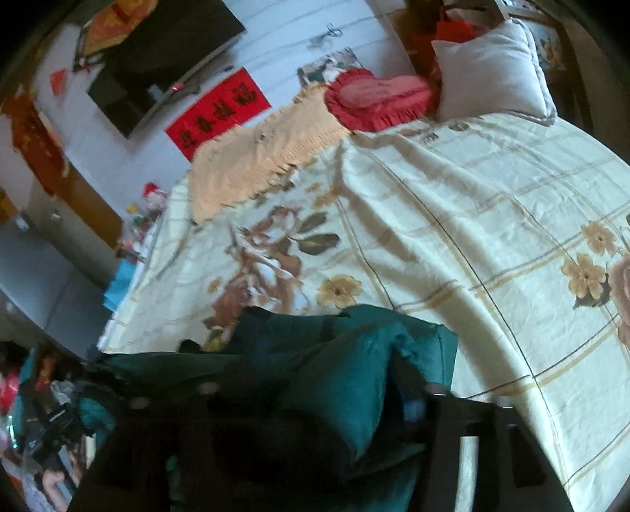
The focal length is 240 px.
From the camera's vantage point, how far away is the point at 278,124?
28.86 inches

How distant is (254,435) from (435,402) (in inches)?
2.46

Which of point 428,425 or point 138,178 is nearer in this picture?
point 428,425

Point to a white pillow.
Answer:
(492,71)

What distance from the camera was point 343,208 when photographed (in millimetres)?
350

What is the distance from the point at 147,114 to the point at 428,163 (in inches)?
43.80

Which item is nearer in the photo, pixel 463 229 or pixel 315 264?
pixel 463 229

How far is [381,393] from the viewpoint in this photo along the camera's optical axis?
89 millimetres

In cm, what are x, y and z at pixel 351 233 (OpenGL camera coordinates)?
(4.3, 5.8, -30.7)

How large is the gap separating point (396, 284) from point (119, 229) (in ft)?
5.599

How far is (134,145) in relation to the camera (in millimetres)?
842

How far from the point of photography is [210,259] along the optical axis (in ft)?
1.601

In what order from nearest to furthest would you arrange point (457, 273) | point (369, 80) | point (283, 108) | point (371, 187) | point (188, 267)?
point (457, 273)
point (371, 187)
point (188, 267)
point (369, 80)
point (283, 108)

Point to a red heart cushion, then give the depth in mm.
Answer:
[374, 99], 566 mm

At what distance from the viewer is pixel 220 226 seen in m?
0.600

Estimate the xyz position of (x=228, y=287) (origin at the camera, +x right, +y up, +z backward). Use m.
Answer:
(-0.145, -0.014, -0.381)

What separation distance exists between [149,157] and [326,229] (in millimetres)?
1181

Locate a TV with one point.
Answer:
(165,51)

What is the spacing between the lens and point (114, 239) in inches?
48.50

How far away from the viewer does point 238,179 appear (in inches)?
29.99
